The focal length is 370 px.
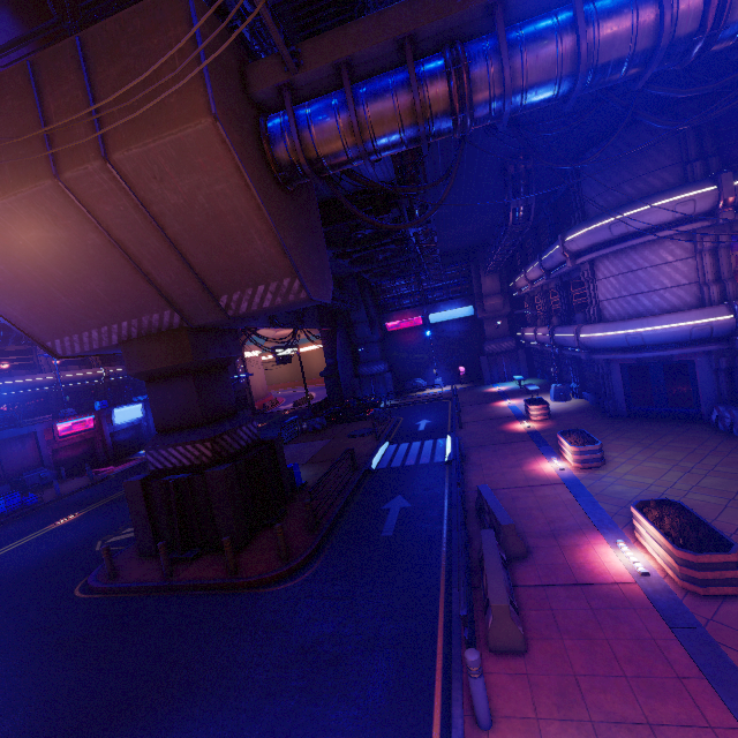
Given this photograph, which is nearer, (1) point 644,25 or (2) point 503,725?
(2) point 503,725

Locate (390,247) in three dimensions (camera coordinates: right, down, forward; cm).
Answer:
(133, -758, 2298)

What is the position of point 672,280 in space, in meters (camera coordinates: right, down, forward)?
(12.30, -3.57, 14.94)

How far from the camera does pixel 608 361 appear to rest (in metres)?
17.9

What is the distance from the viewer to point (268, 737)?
5.91m

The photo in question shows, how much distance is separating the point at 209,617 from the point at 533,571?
786cm

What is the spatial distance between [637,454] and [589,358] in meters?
6.39

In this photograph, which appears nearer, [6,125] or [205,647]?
[205,647]

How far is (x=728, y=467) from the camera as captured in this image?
11172 millimetres

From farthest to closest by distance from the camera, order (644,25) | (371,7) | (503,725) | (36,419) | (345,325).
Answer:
(345,325) → (36,419) → (371,7) → (644,25) → (503,725)

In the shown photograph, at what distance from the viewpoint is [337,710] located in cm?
612

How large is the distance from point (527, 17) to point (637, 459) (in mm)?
13389

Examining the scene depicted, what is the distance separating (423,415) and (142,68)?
2404cm

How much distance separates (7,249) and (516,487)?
1676 cm

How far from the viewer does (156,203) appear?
8984 mm

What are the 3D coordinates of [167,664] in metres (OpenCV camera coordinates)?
(-4.28, 6.30, 7.86)

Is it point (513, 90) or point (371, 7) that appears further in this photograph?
point (371, 7)

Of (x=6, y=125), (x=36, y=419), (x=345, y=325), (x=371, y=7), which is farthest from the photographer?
(x=345, y=325)

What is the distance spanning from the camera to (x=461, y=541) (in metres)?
7.78

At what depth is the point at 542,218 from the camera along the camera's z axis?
82.4 feet

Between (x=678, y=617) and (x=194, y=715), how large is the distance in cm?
866

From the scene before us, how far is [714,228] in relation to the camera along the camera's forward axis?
46.1 ft

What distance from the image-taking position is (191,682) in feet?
23.9
